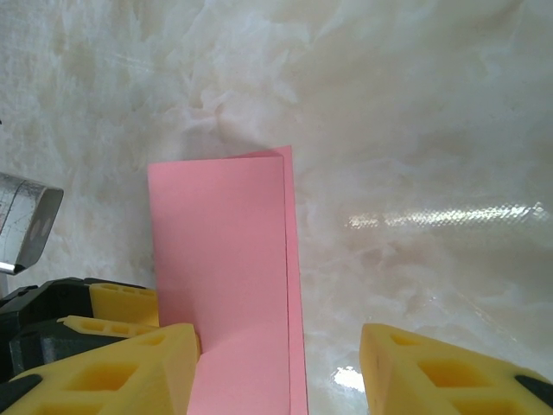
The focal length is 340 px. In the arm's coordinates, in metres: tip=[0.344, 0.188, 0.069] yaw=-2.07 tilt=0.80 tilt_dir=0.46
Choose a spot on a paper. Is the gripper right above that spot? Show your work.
Paper: pixel (223, 213)
Spot straight below the gripper: (372, 294)
Error right in the image ≈ -0.072 m
Error up in the image ≈ 0.032 m
Image right, in the arm's axes = (cos(yaw), sin(yaw)) = (cos(-2.07), sin(-2.07)) = (-0.479, -0.878)
Image up, in the arm's axes = (-sin(yaw), cos(yaw)) = (0.878, -0.479)
Move = error right × image right + error up × image up = -0.072 × (-0.479, -0.878) + 0.032 × (0.878, -0.479) = (0.063, 0.048) m
New position = tip + move = (0.344, 0.188) + (0.063, 0.048) = (0.407, 0.236) m
Length of the move = √(0.063² + 0.048²) = 0.079 m
Lined up (within 0.02 m)? 0.079 ≥ 0.02, so no
